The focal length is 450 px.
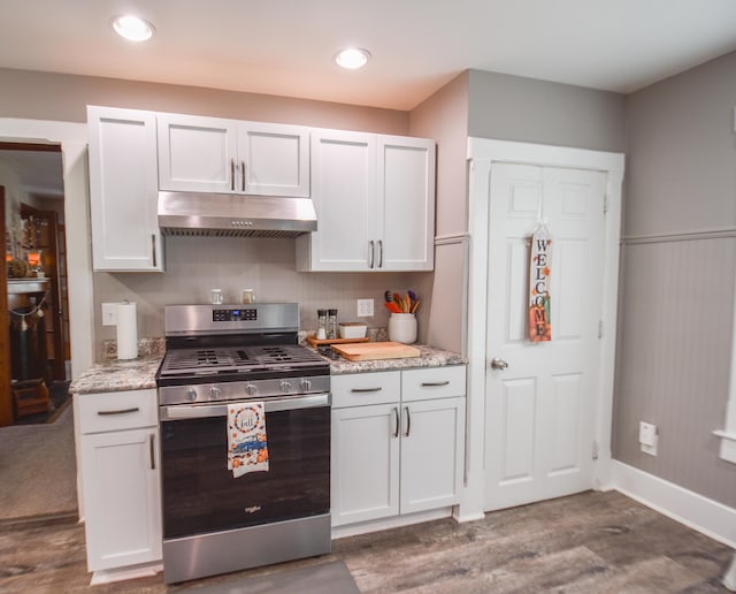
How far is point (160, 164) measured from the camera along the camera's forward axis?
228 cm

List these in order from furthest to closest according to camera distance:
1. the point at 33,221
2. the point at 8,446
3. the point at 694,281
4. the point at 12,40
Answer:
the point at 33,221, the point at 8,446, the point at 694,281, the point at 12,40

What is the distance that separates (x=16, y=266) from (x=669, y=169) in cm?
583

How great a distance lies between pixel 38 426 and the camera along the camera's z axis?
13.1ft

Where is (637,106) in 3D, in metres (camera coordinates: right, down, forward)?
(1.64, -1.16, 2.76)

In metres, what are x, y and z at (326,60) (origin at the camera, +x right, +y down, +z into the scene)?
(-0.21, -1.20, 2.30)

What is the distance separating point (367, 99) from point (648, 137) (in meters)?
1.70

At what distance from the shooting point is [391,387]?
235 centimetres

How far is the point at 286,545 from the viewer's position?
2152 mm

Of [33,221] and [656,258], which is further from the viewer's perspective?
[33,221]

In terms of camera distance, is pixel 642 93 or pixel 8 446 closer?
pixel 642 93

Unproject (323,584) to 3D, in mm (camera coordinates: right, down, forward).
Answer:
(-197, 1276, 2020)

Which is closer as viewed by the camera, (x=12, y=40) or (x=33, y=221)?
(x=12, y=40)

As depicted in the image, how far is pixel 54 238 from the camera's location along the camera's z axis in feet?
19.2

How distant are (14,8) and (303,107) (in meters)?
1.43

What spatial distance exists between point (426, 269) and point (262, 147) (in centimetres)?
116

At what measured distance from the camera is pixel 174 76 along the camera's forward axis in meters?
2.50

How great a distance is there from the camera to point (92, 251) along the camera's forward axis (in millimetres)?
2295

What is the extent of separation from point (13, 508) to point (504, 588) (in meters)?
2.72

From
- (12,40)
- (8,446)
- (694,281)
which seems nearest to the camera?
(12,40)

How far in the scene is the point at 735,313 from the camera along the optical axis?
89.6 inches

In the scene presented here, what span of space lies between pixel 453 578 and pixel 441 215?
1875 millimetres

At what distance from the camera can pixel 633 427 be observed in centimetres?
282
